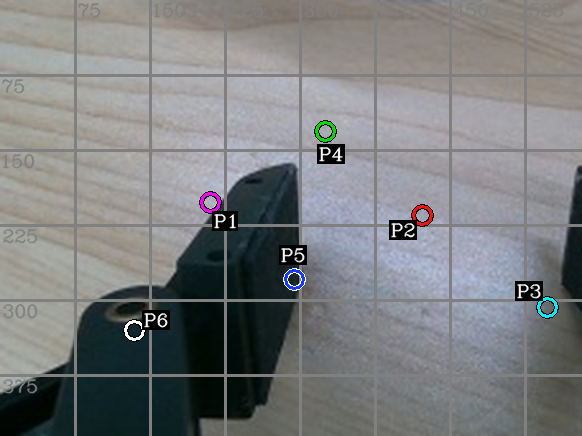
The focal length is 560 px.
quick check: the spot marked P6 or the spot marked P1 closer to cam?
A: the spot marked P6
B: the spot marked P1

A

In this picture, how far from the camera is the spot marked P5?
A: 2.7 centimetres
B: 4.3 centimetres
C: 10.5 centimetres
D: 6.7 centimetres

C

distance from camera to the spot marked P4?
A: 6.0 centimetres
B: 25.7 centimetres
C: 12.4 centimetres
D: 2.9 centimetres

C

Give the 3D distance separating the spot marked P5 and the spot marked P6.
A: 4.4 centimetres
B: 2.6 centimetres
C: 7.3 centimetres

A

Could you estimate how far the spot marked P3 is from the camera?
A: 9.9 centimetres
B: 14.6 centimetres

A

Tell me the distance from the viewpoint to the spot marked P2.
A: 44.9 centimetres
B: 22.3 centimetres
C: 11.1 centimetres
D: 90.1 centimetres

C

